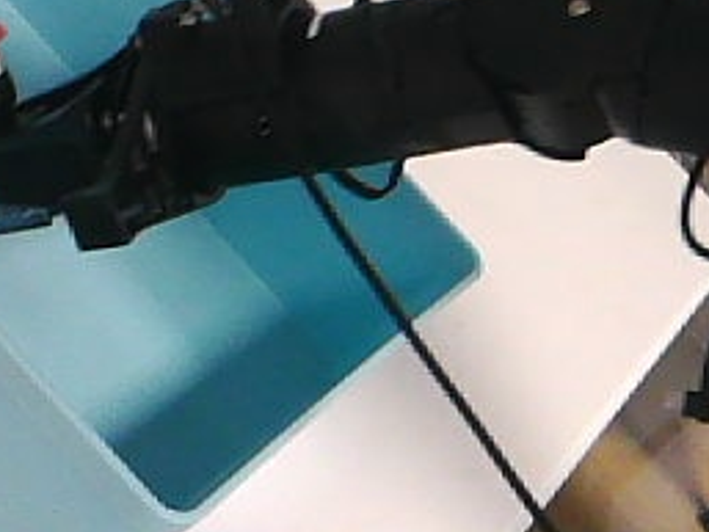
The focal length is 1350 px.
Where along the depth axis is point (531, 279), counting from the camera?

81.4 centimetres.

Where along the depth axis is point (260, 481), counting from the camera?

59.5 centimetres.

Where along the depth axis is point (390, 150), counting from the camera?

47.3 centimetres.

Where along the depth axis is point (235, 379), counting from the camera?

62.1 centimetres.

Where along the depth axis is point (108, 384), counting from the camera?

57.5 centimetres.

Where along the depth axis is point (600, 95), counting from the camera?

42.8 centimetres.

